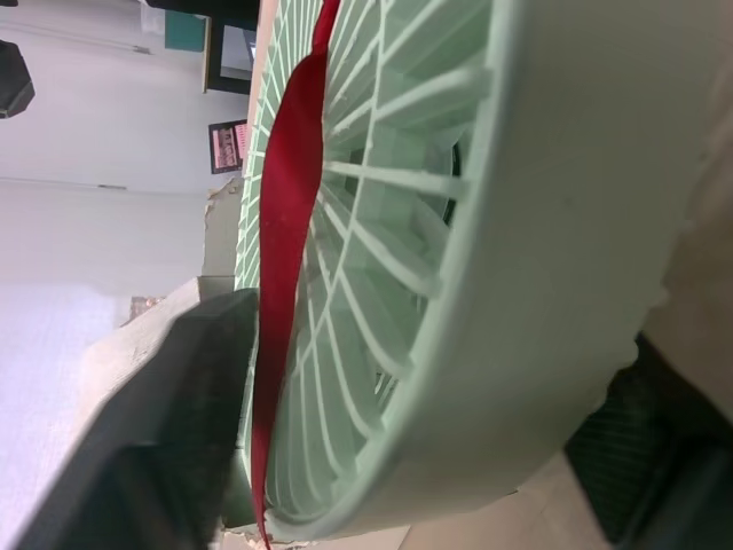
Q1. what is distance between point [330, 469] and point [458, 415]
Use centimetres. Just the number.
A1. 2.4

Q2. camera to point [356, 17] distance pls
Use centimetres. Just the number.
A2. 8.9

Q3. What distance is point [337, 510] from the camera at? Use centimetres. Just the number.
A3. 6.3

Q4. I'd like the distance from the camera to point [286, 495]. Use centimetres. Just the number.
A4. 7.7

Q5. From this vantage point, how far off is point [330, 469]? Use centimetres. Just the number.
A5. 6.7

